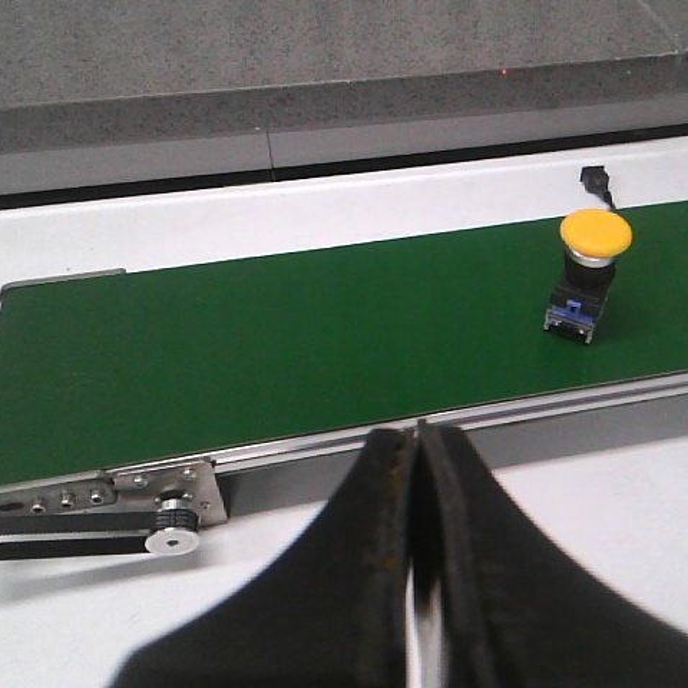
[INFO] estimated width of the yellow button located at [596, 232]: 4 centimeters
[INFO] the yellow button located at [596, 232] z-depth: 38 centimeters
